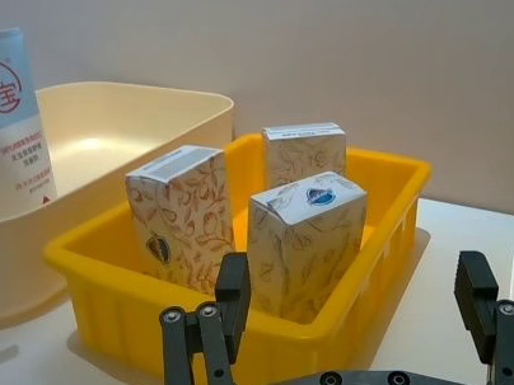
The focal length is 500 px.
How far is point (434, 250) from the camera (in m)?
0.430
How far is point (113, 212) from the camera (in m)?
0.330
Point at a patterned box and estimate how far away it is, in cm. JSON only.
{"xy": [178, 193], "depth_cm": 30.8}
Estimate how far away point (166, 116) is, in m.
0.611
